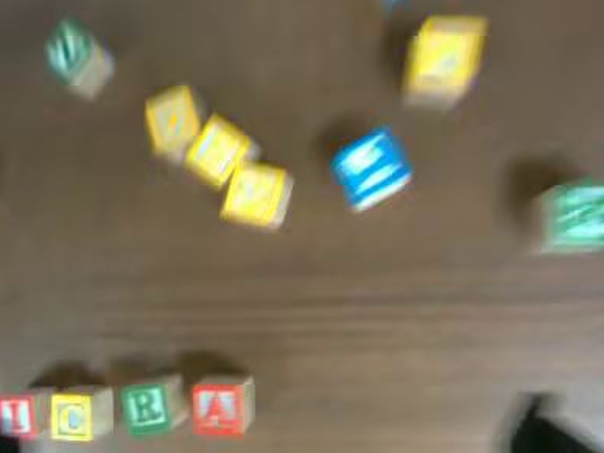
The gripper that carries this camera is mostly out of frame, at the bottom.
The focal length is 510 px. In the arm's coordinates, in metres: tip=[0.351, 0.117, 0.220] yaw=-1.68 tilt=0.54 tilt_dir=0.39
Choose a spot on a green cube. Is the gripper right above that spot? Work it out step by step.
Green cube: pixel (582, 206)
Where the gripper would land: (341, 334)
Error right in the image ≈ 0.124 m
Error up in the image ≈ 0.072 m
Image right, in the arm's axes = (cos(yaw), sin(yaw)) = (cos(-1.68), sin(-1.68)) = (-0.109, -0.994)
Image up, in the arm's axes = (-sin(yaw), cos(yaw)) = (0.994, -0.109)
Move = error right × image right + error up × image up = 0.124 × (-0.109, -0.994) + 0.072 × (0.994, -0.109) = (0.058, -0.131) m
Goal = tip + move = (0.351, 0.117) + (0.058, -0.131) = (0.409, -0.014) m
Distance to move = √(0.058² + (-0.131)²) = 0.143 m
Lined up (within 0.02 m)? 0.143 ≥ 0.02, so no
